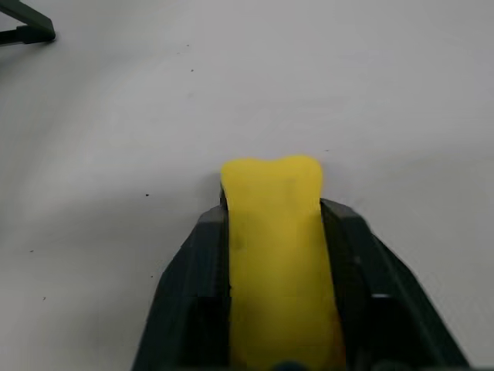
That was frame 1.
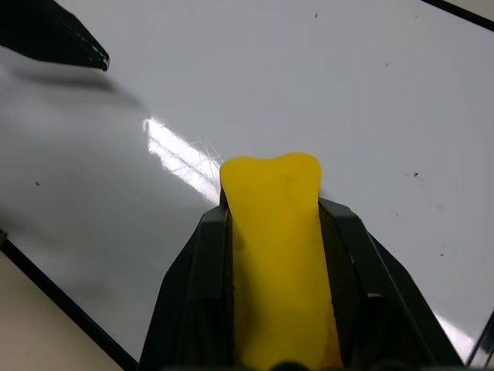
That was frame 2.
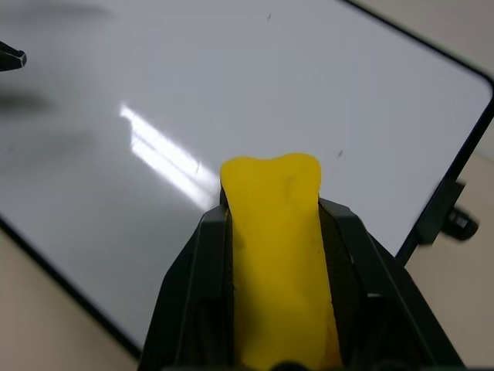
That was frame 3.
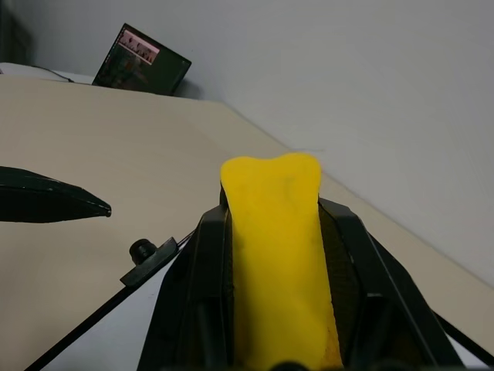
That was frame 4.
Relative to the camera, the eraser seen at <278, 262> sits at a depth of 85 millimeters.
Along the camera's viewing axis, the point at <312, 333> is 79 millimeters out.
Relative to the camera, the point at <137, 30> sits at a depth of 894 millimeters.
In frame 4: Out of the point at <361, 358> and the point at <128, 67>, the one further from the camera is the point at <128, 67>.
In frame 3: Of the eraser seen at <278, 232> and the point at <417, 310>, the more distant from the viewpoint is the eraser seen at <278, 232>.
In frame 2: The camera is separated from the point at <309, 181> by 100 millimeters.
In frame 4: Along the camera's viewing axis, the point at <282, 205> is 94 millimeters out.
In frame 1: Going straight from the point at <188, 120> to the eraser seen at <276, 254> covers 80 millimeters.
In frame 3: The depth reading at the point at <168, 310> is 62 millimeters.
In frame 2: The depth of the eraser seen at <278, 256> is 88 millimeters.
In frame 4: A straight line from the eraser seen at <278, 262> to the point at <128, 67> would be 989 millimeters long.
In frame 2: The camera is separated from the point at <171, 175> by 121 millimeters.
